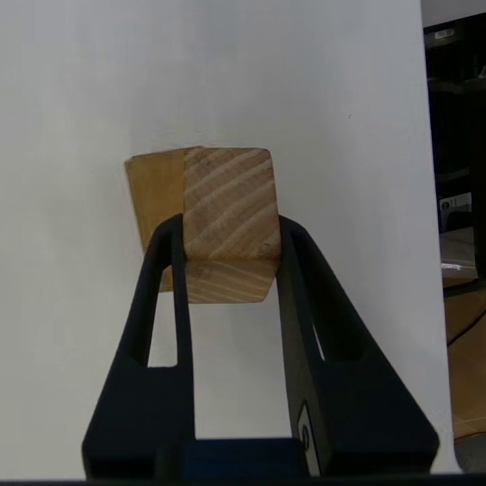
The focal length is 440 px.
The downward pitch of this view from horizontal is 73 deg.
